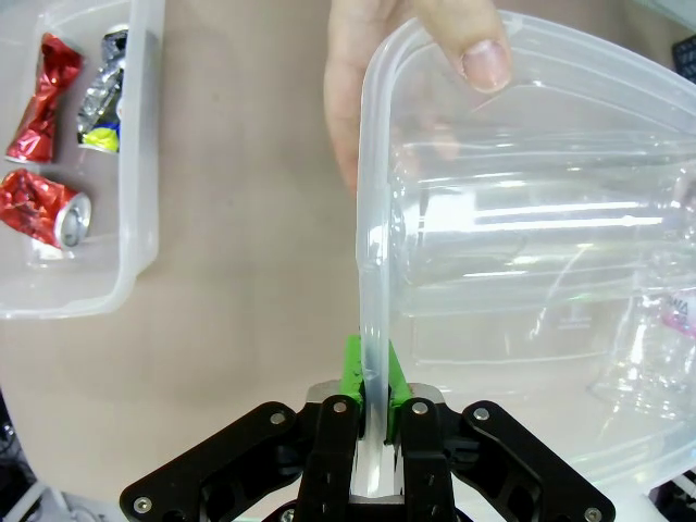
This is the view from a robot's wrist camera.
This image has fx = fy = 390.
Estimate the camera's range to pixel (23, 381). No need to be exact.

33 centimeters

What is the Euclidean distance between pixel (100, 272) and pixel (299, 135)? No need to be exact.

22 centimeters

Tell me the distance from the viewpoint to pixel (243, 181). No need to be exact.

32 centimeters

Estimate the distance between the camera and pixel (63, 407). No need to be exact.

34 centimeters

Pixel (299, 135) is how far from the camera? No need to be exact.

32 centimeters

Can you estimate how far pixel (243, 181) is from pixel (67, 59)? No need to be exact.

22 centimeters

So how far away from us is pixel (67, 59) in this picture? No need to be exact.

26 centimeters

